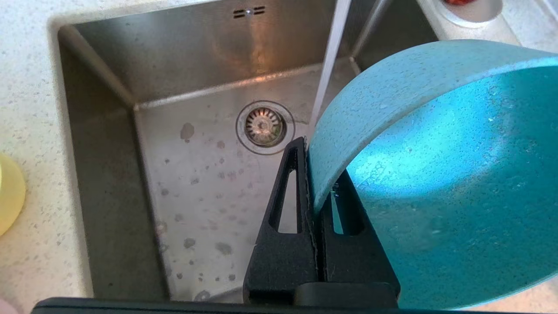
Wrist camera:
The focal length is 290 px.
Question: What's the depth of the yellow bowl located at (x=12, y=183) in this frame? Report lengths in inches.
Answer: Relative to the camera, the yellow bowl located at (x=12, y=183) sits at a depth of 10.0 in.

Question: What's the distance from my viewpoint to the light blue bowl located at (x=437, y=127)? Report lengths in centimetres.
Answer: The light blue bowl located at (x=437, y=127) sits 14.2 cm from the camera.

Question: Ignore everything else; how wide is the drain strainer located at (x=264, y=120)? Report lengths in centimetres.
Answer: The estimated width of the drain strainer located at (x=264, y=120) is 12.1 cm.

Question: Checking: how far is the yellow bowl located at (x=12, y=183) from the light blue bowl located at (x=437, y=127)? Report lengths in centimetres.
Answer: The yellow bowl located at (x=12, y=183) and the light blue bowl located at (x=437, y=127) sit about 34.0 cm from each other.

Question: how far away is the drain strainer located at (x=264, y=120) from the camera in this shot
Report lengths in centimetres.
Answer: The drain strainer located at (x=264, y=120) lies at roughly 60.0 cm from the camera.

